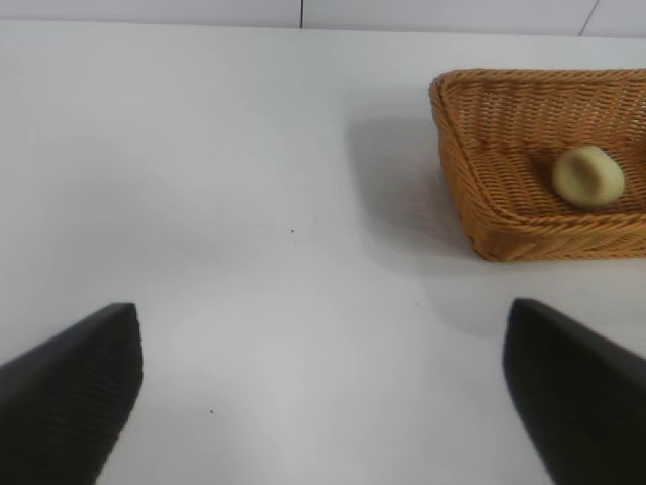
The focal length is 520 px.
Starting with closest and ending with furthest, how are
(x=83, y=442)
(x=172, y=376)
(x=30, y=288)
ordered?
(x=83, y=442) < (x=172, y=376) < (x=30, y=288)

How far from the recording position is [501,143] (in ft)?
1.764

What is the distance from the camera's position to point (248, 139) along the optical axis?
538 millimetres

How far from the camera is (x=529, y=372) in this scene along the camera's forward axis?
0.366 feet

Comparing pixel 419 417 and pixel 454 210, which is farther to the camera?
pixel 454 210

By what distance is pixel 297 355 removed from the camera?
40.1 cm

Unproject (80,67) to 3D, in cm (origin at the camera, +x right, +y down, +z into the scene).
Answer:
(-28.0, -18.6, 58.9)

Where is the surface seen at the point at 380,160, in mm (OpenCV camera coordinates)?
(54, -73, 535)

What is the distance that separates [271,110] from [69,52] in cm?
25.2

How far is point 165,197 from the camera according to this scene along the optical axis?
0.483 metres

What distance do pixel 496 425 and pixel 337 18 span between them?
524 mm

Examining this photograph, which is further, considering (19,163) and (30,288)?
(19,163)

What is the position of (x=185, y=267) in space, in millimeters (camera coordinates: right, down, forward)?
(-121, 30, 439)

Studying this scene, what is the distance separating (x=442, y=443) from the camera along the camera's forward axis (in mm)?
372

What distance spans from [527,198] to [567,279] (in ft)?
0.278

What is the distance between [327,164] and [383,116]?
10.0 cm

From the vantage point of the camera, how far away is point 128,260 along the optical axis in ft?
1.442

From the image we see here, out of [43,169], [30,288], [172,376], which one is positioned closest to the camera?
[172,376]

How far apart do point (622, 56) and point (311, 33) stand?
0.414 metres

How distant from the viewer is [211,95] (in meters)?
0.578

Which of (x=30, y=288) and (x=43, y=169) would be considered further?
(x=43, y=169)

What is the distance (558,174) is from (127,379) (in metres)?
0.471

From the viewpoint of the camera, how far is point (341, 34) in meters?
0.671
